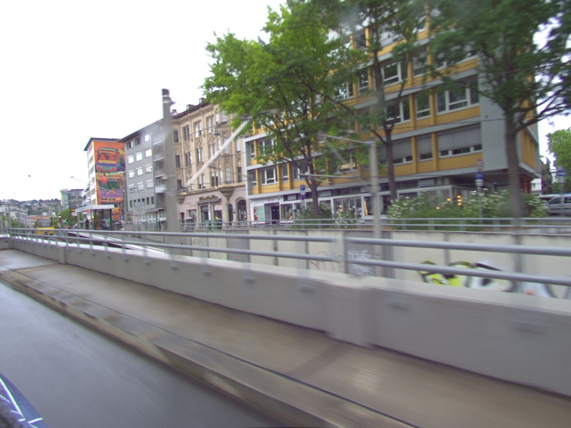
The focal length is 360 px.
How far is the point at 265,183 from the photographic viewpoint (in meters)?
41.3

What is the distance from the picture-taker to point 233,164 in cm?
4508

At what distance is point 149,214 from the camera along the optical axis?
62.7 m

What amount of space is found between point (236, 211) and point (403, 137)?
23.8 m

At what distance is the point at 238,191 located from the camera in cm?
4479

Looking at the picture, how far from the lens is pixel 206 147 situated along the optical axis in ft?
162

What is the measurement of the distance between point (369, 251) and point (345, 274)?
1488 millimetres

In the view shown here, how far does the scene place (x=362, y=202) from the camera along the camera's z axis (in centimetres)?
3964

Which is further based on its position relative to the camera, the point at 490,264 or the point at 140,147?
the point at 140,147

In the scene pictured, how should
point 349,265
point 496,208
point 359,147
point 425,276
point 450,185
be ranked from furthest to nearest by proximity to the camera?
point 359,147, point 450,185, point 496,208, point 349,265, point 425,276

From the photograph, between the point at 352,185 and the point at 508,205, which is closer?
the point at 508,205

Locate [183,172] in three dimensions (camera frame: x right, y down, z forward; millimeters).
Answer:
(-15325, -6177, 53855)

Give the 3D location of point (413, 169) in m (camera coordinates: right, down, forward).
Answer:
(10.24, -3.46, 28.38)

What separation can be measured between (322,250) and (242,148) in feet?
103

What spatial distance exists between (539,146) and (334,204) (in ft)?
73.1

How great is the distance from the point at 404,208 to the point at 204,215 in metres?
35.7

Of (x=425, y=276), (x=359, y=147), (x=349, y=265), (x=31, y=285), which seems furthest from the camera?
(x=359, y=147)

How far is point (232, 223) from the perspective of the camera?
19245 mm

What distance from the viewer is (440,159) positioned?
27157 mm

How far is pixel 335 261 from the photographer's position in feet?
46.4

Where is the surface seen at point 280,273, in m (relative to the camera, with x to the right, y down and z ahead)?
(-0.22, 2.65, 16.36)

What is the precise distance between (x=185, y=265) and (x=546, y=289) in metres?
18.9

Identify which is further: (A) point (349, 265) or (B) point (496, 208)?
(B) point (496, 208)
